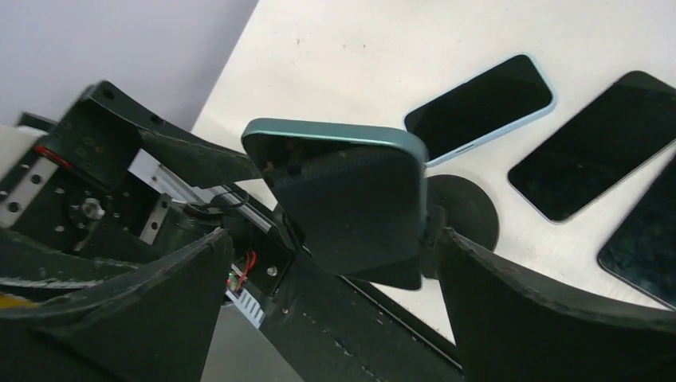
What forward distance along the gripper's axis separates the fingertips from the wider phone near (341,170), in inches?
0.5 inches forward.
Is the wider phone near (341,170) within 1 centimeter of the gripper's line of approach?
No.
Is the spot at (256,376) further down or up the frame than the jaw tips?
Down.
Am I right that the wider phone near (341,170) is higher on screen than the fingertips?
Yes.
